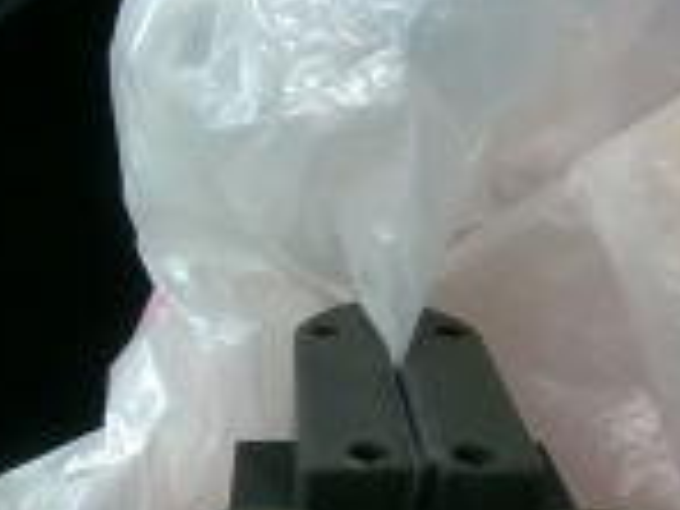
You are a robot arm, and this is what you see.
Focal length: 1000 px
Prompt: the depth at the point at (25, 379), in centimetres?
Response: Roughly 131.3 centimetres.

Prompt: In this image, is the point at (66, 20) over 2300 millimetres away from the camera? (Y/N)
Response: N.

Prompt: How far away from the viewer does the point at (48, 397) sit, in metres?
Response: Roughly 1.336 metres.

